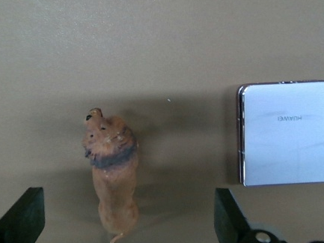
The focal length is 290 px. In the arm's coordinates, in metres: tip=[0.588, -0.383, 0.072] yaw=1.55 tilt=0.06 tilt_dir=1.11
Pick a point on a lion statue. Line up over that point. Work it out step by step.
Lion statue: pixel (111, 181)
Spot straight below the gripper: (130, 174)
Gap right in the image ~ -0.013 m
Gap up in the image ~ -0.003 m
Image right, in the arm's axes = (cos(yaw), sin(yaw)) = (cos(1.55), sin(1.55)) = (0.021, 1.000)
Image up, in the arm's axes = (-sin(yaw), cos(yaw)) = (-1.000, 0.021)
Move = gap right * image right + gap up * image up = -0.013 * (0.021, 1.000) + (-0.003) * (-1.000, 0.021) = (0.003, -0.013) m
Goal = tip + move = (0.588, -0.383) + (0.003, -0.013) = (0.591, -0.396) m
Distance to move = sqrt(0.003**2 + (-0.013)**2) = 0.013 m
Lined up before moving (within 0.02 m)? 0.013 < 0.02, so yes
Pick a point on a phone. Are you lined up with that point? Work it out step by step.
Phone: pixel (287, 133)
Spot straight below the gripper: (130, 174)
Gap right in the image ~ 0.129 m
Gap up in the image ~ 0.012 m
Image right, in the arm's axes = (cos(yaw), sin(yaw)) = (cos(1.55), sin(1.55)) = (0.021, 1.000)
Image up, in the arm's axes = (-sin(yaw), cos(yaw)) = (-1.000, 0.021)
Move = gap right * image right + gap up * image up = 0.129 * (0.021, 1.000) + 0.012 * (-1.000, 0.021) = (-0.009, 0.129) m
Goal = tip + move = (0.588, -0.383) + (-0.009, 0.129) = (0.579, -0.254) m
Distance to move = sqrt((-0.009)**2 + 0.129**2) = 0.129 m
Lined up (within 0.02 m)? 0.129 >= 0.02, so no
